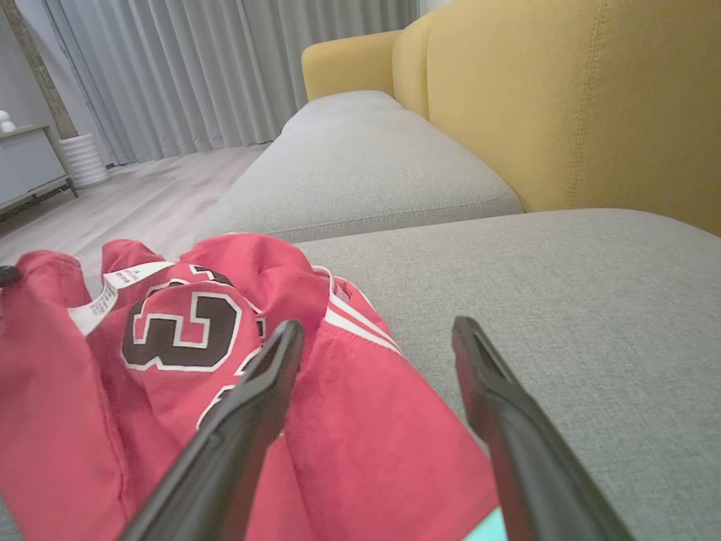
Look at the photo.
Q1. I'm checking: the point at (157, 95) further than 200 cm from the camera? Answer yes or no.
A1. yes

Q2. depth from camera for the point at (245, 395)
A2. 8 cm

Q3. how far away is the point at (635, 385) from the point at (383, 85)
A3. 277 cm

Q4. Which is at less depth: the point at (59, 182) or the point at (635, 385)?
A4. the point at (635, 385)

Q5. how far apart the point at (617, 166) and the point at (245, 395)
A5. 59 cm

Q6. Who's farther from the camera here, the point at (383, 85) or the point at (617, 166)?
A6. the point at (383, 85)

Q7. Can you tell how far the point at (444, 340) is from the camera?
A7. 23 cm

